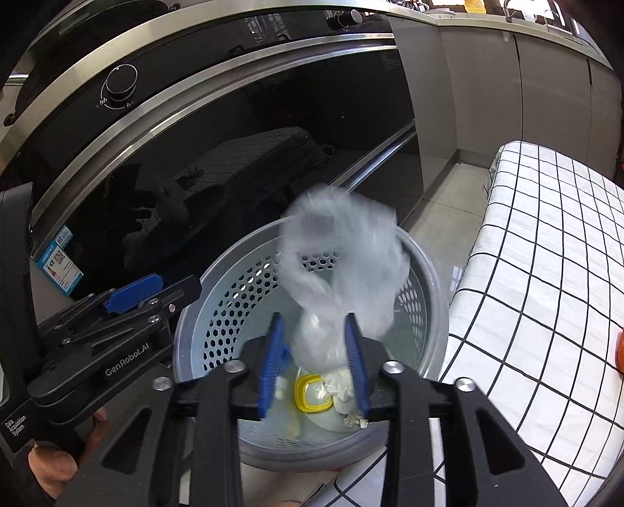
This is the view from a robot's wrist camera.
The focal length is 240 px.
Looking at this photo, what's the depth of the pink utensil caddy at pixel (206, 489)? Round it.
Not in this picture.
Camera distance of the spot at pixel (181, 268)? Roughly is fine.
322 millimeters.
How far away does the grey perforated waste basket at pixel (234, 297) sit from the point where this was shot? Roughly is fine.
303 millimeters.
